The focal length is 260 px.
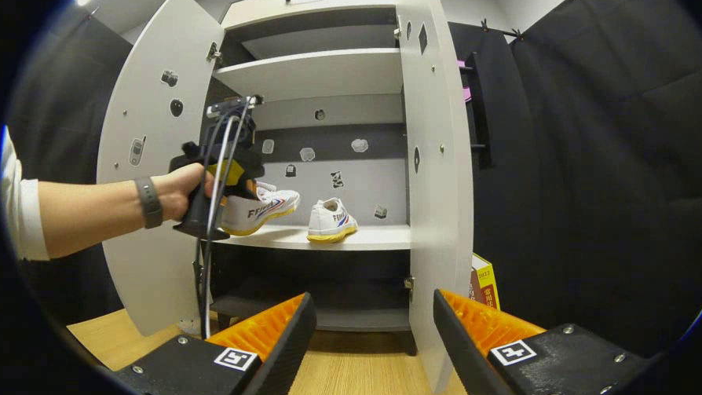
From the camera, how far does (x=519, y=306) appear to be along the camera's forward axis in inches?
32.82

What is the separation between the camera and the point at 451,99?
18.8 centimetres

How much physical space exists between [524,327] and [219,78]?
792 millimetres

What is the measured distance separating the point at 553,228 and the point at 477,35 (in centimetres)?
112.7

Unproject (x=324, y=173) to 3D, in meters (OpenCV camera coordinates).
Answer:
(-0.083, -0.083, 0.781)

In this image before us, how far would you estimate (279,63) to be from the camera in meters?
0.523

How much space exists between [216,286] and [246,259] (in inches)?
7.32

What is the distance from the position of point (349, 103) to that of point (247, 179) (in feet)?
1.796

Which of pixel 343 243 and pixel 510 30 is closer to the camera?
pixel 343 243

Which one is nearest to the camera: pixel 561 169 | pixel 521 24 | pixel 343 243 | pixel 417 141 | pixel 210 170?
pixel 210 170

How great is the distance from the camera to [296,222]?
791 mm

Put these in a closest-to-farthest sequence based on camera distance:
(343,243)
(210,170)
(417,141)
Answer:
1. (210,170)
2. (417,141)
3. (343,243)

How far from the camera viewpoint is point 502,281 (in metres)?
0.860

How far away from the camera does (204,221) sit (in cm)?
24.8

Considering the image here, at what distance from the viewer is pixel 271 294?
0.597 metres

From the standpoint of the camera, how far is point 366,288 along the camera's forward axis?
0.645 m

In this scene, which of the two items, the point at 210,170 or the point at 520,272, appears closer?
the point at 210,170

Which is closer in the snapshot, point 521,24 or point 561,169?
point 561,169

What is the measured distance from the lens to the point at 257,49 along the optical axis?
0.666m

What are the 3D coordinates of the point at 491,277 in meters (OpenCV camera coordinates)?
(0.326, 0.224, 0.500)

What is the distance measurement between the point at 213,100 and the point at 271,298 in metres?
0.606

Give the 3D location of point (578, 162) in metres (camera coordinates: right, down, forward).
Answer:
(0.863, -0.129, 0.650)

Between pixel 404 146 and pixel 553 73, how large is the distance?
2.729 feet
